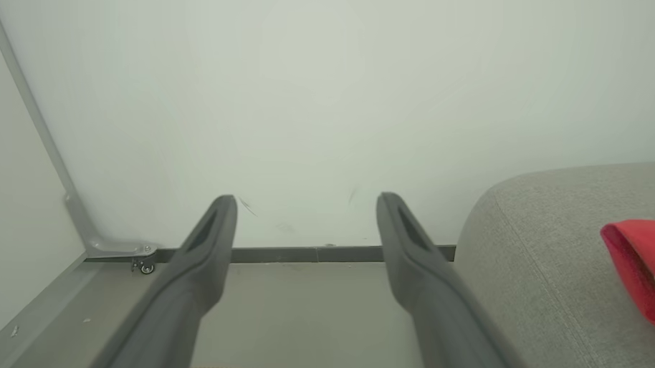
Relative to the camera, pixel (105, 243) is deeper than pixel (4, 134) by 8 in.
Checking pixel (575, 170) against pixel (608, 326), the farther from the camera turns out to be pixel (575, 170).
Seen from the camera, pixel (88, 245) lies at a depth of 37 in.
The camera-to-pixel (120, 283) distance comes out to 36 in.
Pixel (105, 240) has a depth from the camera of 38 in.
